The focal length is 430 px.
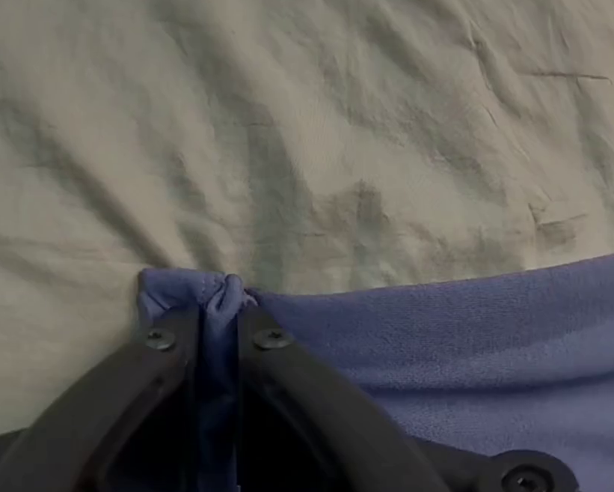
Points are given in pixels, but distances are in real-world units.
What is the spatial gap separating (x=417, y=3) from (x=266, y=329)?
13.4cm

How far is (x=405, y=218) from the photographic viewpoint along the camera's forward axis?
12.2 centimetres

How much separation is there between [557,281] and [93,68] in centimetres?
16.3

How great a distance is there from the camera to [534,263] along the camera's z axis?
0.13 m

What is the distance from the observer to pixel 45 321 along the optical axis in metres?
0.10

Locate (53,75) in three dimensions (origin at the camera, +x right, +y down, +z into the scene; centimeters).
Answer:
(-7.7, -5.0, 10.6)

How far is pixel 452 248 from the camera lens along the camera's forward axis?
0.414 ft

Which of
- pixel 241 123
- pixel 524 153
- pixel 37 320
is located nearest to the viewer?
pixel 37 320

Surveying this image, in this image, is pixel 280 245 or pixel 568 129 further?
pixel 568 129

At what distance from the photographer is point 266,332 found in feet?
0.32

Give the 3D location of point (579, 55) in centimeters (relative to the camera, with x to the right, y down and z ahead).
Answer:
(13.7, -7.8, 16.7)

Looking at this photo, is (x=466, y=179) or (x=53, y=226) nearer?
(x=53, y=226)

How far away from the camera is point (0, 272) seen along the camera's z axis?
0.307 ft

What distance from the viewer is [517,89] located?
14.7 centimetres

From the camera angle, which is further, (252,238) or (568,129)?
(568,129)

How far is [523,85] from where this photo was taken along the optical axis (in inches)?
5.87

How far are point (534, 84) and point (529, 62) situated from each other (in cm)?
1.1

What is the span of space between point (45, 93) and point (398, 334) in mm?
124

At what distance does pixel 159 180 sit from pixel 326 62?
0.218 ft

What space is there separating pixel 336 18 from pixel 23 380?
0.15m

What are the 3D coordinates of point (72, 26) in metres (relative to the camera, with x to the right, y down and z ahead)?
(-0.077, -0.070, 0.111)

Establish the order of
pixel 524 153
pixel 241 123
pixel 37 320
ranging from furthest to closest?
pixel 524 153
pixel 241 123
pixel 37 320

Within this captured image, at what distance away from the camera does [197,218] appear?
0.11 metres
